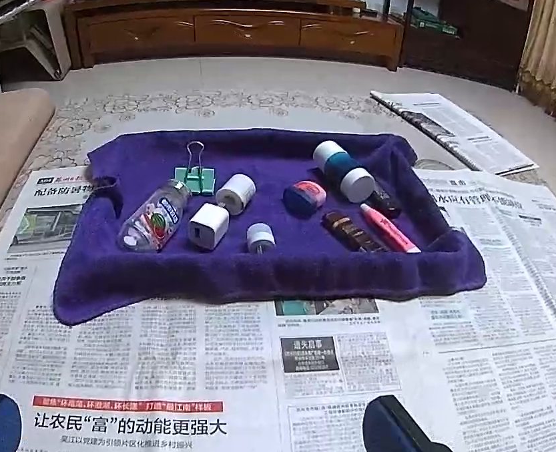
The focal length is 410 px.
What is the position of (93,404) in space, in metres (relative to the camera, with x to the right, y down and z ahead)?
(-0.122, 0.121, 0.239)

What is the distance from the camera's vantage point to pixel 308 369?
285 mm

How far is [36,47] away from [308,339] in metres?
2.145

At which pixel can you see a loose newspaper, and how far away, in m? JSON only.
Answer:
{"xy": [452, 131], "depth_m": 0.655}

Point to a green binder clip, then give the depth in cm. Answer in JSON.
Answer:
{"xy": [197, 177], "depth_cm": 41.9}

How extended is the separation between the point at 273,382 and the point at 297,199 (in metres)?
0.190

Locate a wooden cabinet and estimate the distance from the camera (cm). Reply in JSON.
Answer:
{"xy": [233, 32], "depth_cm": 201.5}

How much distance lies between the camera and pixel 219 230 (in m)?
0.355

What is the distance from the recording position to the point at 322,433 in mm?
248

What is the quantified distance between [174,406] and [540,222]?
51.8cm

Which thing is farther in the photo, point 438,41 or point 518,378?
point 438,41

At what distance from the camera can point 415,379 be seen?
28.9cm

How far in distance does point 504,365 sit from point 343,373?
15.7 cm

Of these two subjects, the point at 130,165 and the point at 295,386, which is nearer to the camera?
the point at 295,386

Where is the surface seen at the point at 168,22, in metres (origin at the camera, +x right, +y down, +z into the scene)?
(-0.512, -1.083, 1.912)

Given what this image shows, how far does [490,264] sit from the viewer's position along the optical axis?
1.332 ft

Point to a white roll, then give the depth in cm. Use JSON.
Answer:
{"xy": [235, 193], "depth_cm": 38.6}

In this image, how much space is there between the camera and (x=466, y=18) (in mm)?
2232

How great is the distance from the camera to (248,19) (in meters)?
1.988

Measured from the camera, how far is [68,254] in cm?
31.0

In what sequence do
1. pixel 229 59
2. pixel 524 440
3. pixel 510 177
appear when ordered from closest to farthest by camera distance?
pixel 524 440 < pixel 510 177 < pixel 229 59

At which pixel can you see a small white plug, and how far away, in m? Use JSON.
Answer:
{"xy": [260, 238], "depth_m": 0.349}

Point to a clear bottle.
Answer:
(153, 217)
